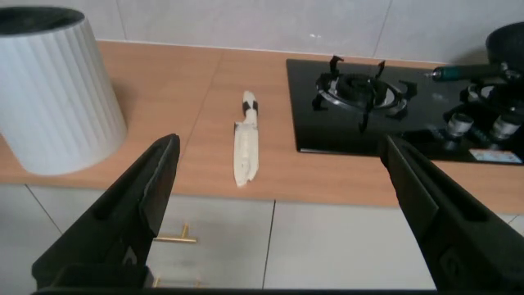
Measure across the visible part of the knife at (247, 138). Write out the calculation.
Real size ≈ 4.2 cm
Edge pixels: (234, 138), (258, 138)
Apparent size = 258 - 234 = 24 px
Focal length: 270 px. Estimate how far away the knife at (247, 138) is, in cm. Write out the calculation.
Depth = focal length × real size / apparent size = 270 × 4.2 / 24 = 47.2 cm
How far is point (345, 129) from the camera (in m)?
0.538
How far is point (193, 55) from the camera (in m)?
0.780
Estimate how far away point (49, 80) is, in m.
0.322
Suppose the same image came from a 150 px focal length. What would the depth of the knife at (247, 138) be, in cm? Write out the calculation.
Depth = focal length × real size / apparent size = 150 × 4.2 / 24 = 26.2 cm
